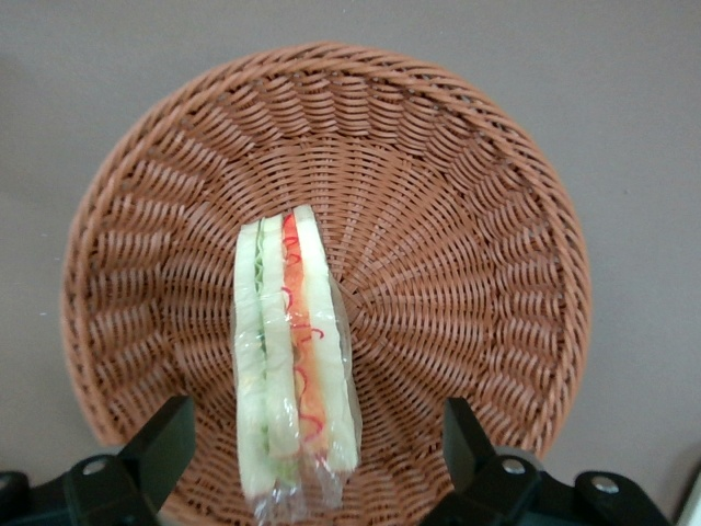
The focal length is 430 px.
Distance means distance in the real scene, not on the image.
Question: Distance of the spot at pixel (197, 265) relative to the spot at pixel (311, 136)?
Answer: Approximately 111 mm.

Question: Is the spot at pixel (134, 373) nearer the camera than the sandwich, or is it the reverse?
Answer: The sandwich.

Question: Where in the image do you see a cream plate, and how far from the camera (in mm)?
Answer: The camera can't see the cream plate from here.

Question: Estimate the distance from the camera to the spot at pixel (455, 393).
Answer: Approximately 283 mm.

